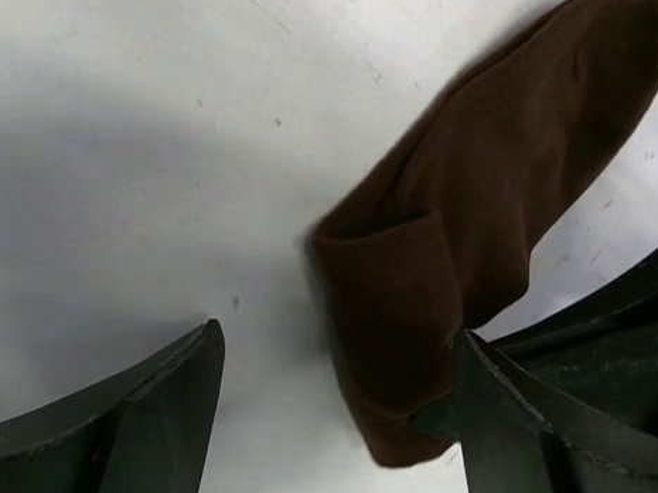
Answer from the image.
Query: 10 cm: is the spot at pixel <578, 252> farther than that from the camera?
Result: Yes
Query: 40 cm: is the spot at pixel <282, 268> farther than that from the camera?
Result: No
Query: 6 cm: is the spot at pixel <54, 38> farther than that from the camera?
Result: Yes
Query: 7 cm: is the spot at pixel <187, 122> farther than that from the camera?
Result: Yes
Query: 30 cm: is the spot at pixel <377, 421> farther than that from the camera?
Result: No
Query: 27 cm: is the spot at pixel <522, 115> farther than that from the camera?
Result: No
